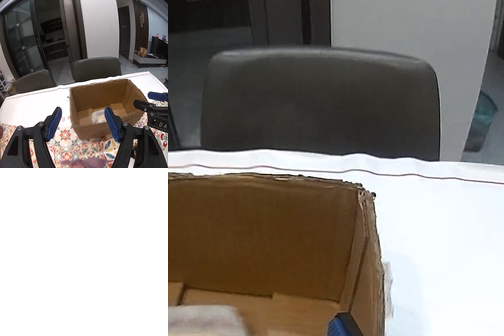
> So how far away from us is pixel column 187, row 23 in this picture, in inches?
115.1 inches
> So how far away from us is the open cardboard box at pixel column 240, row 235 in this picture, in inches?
10.4 inches
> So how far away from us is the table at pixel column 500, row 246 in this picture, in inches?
15.6 inches
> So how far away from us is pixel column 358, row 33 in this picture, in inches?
47.2 inches
